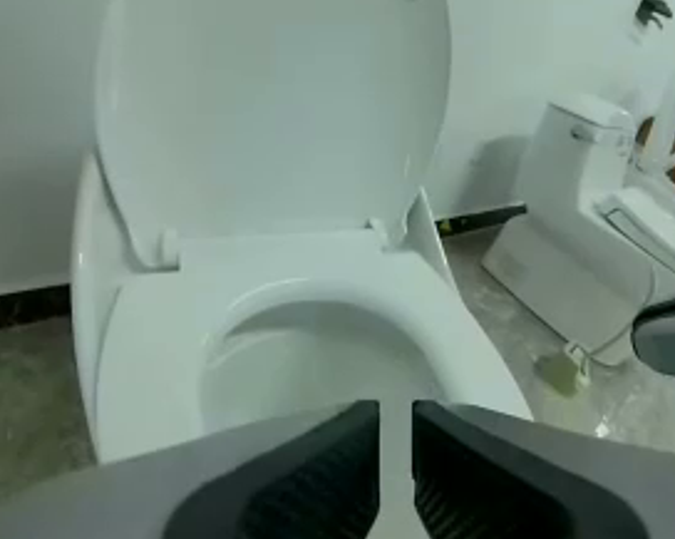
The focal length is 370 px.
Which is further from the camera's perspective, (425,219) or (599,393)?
(599,393)

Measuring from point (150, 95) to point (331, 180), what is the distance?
207mm

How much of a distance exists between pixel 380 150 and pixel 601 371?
3.433 feet

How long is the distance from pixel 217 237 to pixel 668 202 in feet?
5.539

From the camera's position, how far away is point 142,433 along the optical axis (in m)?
0.255

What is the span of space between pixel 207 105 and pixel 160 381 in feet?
0.797

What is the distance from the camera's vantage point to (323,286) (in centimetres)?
39.9

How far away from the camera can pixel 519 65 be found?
0.898 m

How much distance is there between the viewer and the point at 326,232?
0.441 m

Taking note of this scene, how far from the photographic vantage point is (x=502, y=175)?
48.91 inches

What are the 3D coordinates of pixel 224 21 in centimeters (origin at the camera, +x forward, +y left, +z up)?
(29.2, 10.8, 21.8)

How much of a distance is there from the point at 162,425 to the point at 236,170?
0.242 meters

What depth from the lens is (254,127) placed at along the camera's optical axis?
35.7 centimetres

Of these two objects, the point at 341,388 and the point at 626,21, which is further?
the point at 626,21

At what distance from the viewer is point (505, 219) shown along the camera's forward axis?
147.4cm

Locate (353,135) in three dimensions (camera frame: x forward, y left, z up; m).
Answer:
(0.401, -0.016, 0.150)

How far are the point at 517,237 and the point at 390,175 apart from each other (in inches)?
33.96

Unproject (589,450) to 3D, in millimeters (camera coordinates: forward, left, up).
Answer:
(67, -52, -41)

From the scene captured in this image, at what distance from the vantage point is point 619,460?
2.40 inches

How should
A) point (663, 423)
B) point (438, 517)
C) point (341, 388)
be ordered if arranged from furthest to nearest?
point (663, 423) > point (341, 388) > point (438, 517)

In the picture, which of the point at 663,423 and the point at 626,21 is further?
the point at 626,21

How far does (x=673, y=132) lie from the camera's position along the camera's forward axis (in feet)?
4.225

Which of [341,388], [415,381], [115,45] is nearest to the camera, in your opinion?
[115,45]
